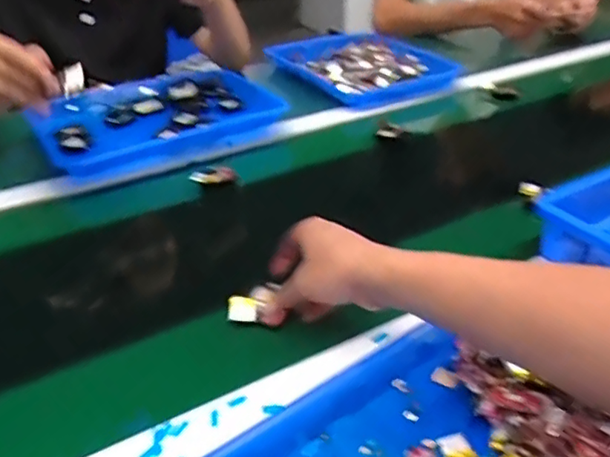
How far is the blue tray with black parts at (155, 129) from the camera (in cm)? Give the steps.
Endpoints: (44, 152), (277, 95)
True size ≈ 35.5 cm
Apparent size = √((277 − 44)² + (152 − 95)²) = 240 px
Focal length ≈ 580 px
Distance = focal length × true size ÷ apparent size = 580 × 35.5 ÷ 240 = 85.8 cm
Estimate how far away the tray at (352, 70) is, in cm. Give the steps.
Endpoints: (284, 70), (460, 64)
True size ≈ 32.5 cm
Apparent size = √((460 − 284)² + (70 − 64)²) = 176 px
Distance = focal length × true size ÷ apparent size = 580 × 32.5 ÷ 176 = 107.1 cm
